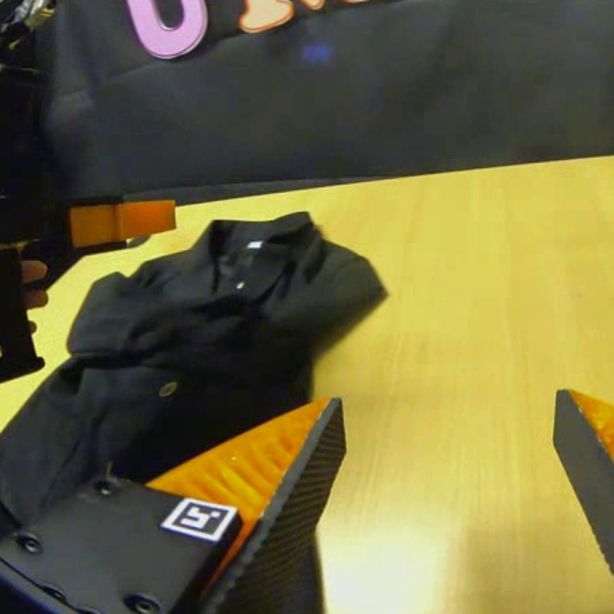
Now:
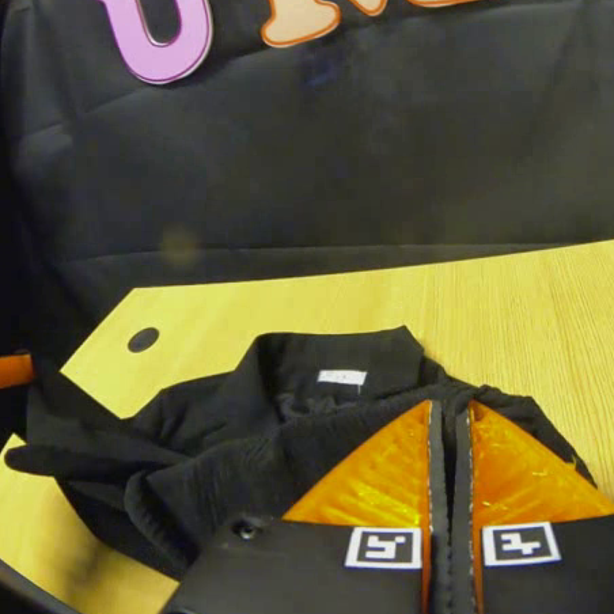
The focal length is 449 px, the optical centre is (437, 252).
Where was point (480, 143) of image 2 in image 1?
[389, 99]
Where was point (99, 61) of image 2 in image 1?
[121, 41]
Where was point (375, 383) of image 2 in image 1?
[276, 243]
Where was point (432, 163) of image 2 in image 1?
[356, 115]
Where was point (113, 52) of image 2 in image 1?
[132, 34]
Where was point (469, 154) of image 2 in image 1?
[381, 107]
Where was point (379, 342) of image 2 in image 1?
[289, 225]
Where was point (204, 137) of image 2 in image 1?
[200, 98]
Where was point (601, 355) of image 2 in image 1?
[426, 232]
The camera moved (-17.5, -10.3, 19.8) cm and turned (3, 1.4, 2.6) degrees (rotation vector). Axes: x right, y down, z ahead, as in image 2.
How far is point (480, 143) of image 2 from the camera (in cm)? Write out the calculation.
Same point in image 1: (389, 99)
Lens distortion: too large to triangulate
Depth by eye ≈ 57.5 cm
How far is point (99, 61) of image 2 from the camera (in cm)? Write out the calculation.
Same point in image 1: (121, 41)
Lens distortion: too large to triangulate
Depth by eye ≈ 57.7 cm
